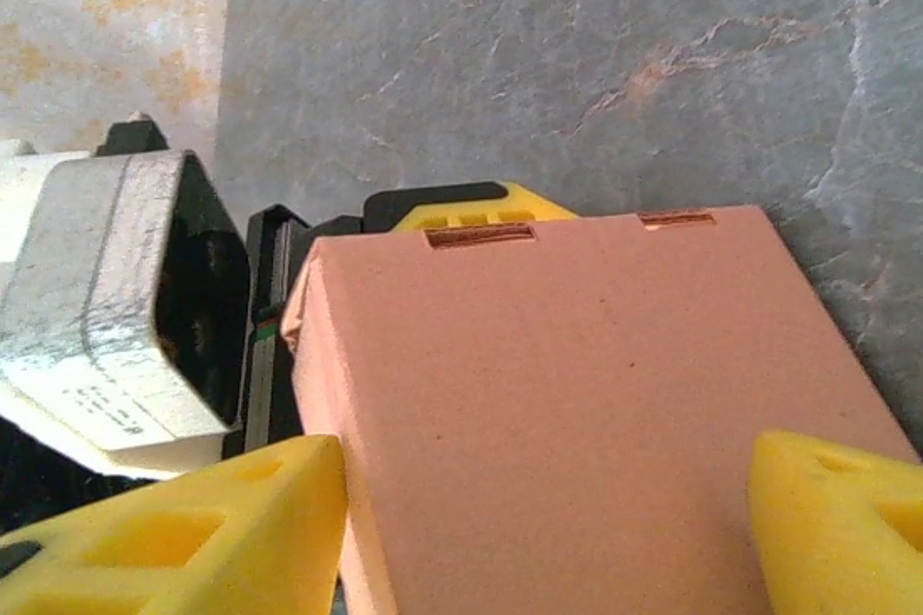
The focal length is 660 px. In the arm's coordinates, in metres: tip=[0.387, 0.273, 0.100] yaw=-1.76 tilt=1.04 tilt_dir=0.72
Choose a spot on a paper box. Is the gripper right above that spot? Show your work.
Paper box: at (572, 391)
Spot straight below the gripper: (660, 438)
Error right in the picture ≈ -0.006 m
Error up in the picture ≈ 0.008 m
Picture right, in the arm's axes = (cos(yaw), sin(yaw)) = (cos(-1.76), sin(-1.76)) = (-0.188, -0.982)
Picture up, in the arm's axes = (-sin(yaw), cos(yaw)) = (0.982, -0.188)
Move = error right × picture right + error up × picture up = -0.006 × (-0.188, -0.982) + 0.008 × (0.982, -0.188) = (0.009, 0.004) m
Goal = tip + move = (0.387, 0.273) + (0.009, 0.004) = (0.396, 0.277) m
Distance to move = √(0.009² + 0.004²) = 0.010 m
Lined up (within 0.02 m)? 0.010 < 0.02, so yes
